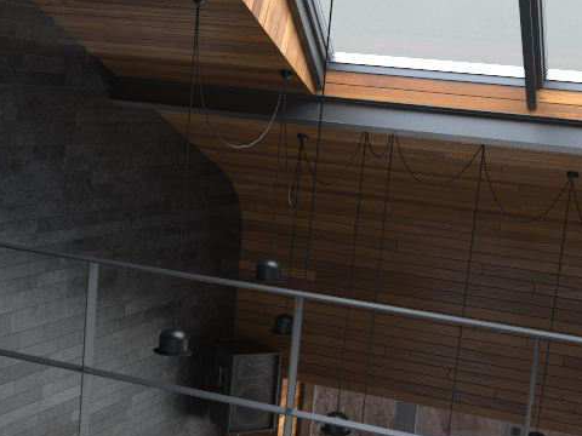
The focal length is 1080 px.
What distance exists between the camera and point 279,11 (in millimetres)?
5956

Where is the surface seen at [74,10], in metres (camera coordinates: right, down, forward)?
(-1.22, -1.17, 6.16)

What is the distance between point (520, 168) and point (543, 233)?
1.23 metres

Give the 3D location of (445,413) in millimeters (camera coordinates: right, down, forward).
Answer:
(1334, 1688, 9181)

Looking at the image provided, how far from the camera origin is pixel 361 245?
29.0 ft

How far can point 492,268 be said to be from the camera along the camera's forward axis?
8.46m

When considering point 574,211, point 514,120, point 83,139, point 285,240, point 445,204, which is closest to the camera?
point 514,120

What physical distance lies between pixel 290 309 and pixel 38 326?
2981 mm

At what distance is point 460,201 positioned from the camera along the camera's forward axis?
806cm

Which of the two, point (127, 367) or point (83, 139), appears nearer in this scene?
point (83, 139)

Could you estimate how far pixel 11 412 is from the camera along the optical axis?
6.43 meters

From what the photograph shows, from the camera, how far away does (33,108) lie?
248 inches

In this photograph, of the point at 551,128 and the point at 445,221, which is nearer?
the point at 551,128

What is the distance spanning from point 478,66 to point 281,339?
3.66 m

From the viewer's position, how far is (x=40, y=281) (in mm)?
6559

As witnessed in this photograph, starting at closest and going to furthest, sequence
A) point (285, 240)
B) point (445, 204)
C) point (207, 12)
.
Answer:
point (207, 12) → point (445, 204) → point (285, 240)

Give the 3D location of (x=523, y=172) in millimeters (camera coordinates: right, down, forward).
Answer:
(1527, -297, 7094)

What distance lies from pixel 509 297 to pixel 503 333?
298mm

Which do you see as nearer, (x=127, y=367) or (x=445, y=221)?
(x=127, y=367)

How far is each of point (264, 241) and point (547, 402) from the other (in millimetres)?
2690

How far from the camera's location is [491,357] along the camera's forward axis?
27.9 feet

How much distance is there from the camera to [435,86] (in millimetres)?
6359

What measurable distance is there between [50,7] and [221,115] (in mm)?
1249
